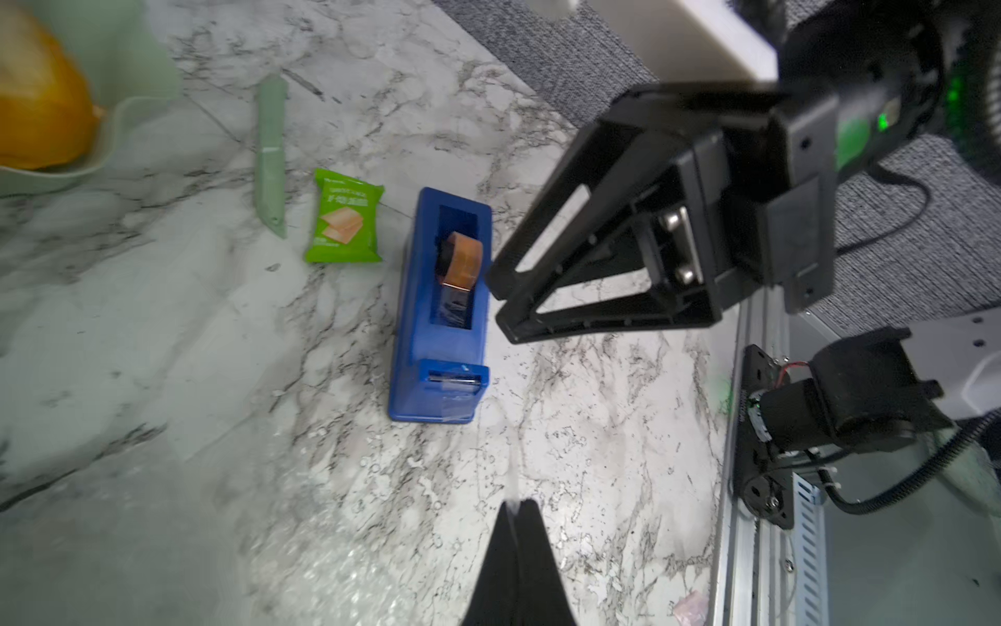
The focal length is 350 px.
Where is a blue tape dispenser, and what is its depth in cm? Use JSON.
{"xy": [439, 379], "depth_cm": 20.0}
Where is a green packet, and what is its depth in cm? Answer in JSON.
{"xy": [349, 199], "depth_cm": 27.7}
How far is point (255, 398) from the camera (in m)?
0.210
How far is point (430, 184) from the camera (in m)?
0.345
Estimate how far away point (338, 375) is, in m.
0.236
